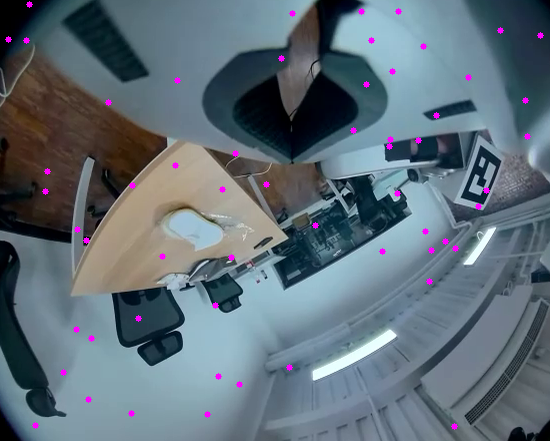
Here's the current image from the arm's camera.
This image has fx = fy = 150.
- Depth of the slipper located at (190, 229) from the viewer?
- 41 centimeters.
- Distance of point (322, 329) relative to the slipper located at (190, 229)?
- 345 centimeters.
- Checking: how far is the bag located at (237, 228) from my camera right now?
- 65 centimeters.
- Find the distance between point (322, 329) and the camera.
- 267 centimeters.
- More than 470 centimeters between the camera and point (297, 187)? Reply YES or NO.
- NO.
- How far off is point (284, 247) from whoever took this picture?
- 316 centimeters.
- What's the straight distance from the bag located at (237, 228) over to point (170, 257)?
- 30 centimeters.
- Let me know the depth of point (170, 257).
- 55 centimeters.
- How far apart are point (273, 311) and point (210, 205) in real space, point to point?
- 326 centimeters.
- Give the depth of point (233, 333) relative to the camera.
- 210 centimeters.
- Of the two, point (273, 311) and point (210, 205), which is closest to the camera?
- Point (210, 205).
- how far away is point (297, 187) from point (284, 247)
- 136 centimeters.
